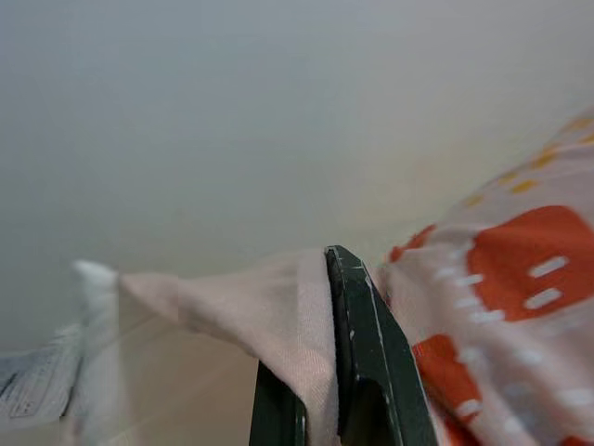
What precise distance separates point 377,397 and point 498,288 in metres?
0.085

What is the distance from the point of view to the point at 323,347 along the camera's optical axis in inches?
2.78

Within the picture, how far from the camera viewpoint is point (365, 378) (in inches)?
2.47

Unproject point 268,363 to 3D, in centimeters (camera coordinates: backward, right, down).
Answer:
(-7.1, -0.6, 2.6)

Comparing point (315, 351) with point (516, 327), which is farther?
point (516, 327)

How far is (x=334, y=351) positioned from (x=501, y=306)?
0.079 m

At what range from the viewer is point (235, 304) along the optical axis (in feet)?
0.306

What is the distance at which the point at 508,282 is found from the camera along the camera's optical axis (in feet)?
0.422

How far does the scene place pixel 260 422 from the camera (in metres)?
0.063

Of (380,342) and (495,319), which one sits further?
(495,319)

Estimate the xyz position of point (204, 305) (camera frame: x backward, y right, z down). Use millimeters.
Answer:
(-100, -25, 22)

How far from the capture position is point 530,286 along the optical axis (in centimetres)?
12.4

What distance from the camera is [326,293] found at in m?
0.083

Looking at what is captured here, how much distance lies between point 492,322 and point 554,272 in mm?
28

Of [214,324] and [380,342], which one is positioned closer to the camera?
[380,342]

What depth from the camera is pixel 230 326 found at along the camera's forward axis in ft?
0.281

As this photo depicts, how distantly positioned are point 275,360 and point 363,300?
0.021 m

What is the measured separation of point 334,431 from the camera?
0.066 metres

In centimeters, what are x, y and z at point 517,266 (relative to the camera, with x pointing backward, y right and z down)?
(-13.1, 7.5, 1.5)
